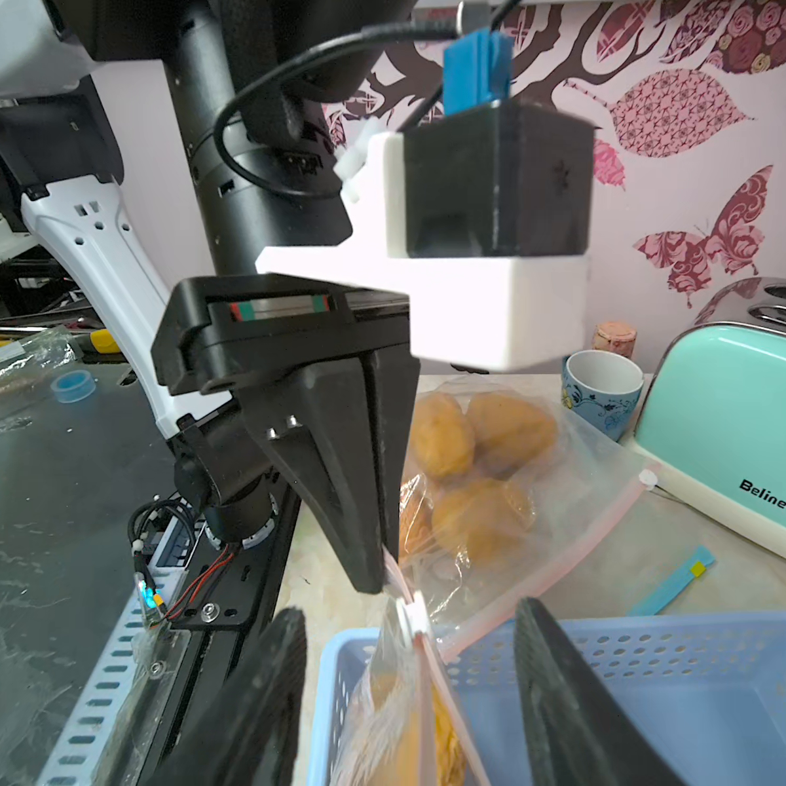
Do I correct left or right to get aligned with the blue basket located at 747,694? Right.
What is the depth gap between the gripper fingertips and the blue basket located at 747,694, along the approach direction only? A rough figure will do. About 14 cm.
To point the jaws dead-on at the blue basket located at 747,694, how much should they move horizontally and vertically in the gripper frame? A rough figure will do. 25 cm right and 26 cm down.
